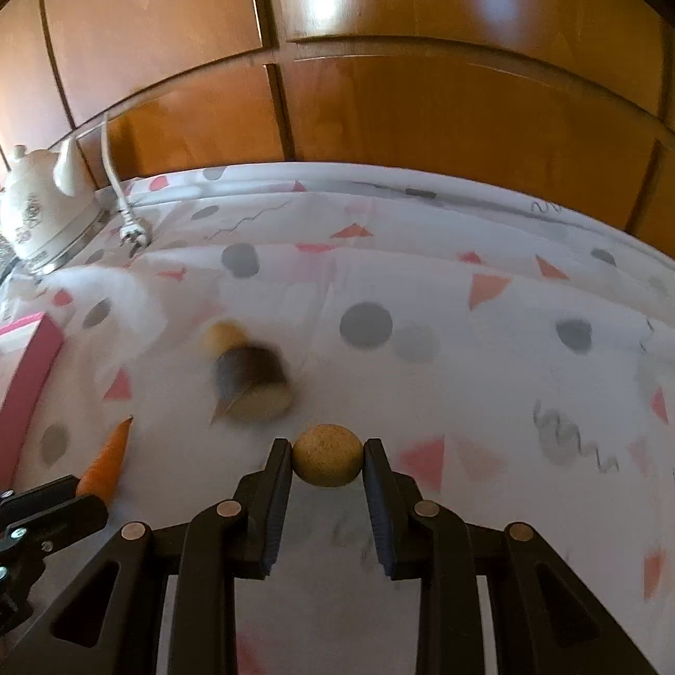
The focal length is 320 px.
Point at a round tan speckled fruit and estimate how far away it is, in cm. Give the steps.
Position in the image: (328, 455)
Edge pixels: (328, 423), (328, 487)
Size in the image = 487 − 423 = 64 px
Real size ≈ 2.3 cm
Distance from the camera = focal length × real size / size in the image = 320 × 2.3 / 64 = 11.5 cm
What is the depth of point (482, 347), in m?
0.167
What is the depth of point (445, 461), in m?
0.136
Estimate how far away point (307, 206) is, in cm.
25.9
